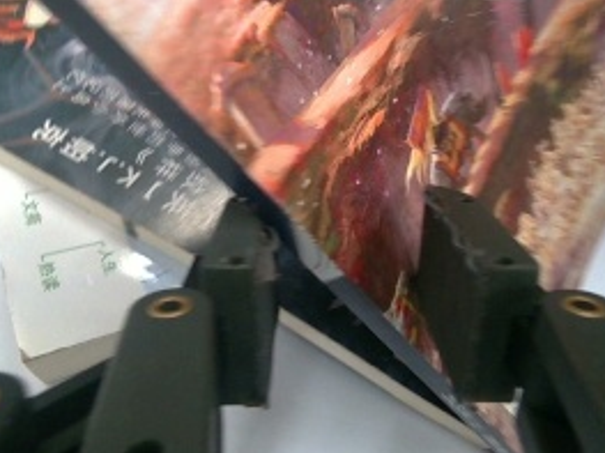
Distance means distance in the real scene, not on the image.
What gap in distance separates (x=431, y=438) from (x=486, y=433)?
2.4 cm

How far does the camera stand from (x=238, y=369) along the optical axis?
3.17 inches

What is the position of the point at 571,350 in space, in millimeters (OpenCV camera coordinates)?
(33, 15, 60)

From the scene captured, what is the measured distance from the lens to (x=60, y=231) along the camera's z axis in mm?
139

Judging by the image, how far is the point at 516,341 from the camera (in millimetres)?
76

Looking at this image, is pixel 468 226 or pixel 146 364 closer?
pixel 146 364

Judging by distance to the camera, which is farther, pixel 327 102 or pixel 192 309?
pixel 327 102

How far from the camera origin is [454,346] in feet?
0.277

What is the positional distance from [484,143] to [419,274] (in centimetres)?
5.7

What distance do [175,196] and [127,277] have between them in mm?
26

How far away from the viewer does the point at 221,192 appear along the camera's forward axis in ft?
0.487

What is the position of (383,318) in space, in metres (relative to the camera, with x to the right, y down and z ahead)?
(0.016, 0.019, 0.100)

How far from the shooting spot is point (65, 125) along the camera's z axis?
0.148 metres

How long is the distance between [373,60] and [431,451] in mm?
116

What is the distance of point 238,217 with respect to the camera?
9.4 cm

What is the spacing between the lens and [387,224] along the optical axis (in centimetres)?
10.2

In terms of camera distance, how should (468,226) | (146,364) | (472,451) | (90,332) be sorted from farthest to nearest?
(472,451), (90,332), (468,226), (146,364)

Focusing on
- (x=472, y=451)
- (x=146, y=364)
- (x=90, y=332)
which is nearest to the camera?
(x=146, y=364)

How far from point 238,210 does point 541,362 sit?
0.059 m

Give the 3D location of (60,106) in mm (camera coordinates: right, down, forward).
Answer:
(-72, -36, 151)

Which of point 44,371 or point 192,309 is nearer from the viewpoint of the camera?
point 192,309

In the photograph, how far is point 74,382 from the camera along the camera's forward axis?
7.0 cm
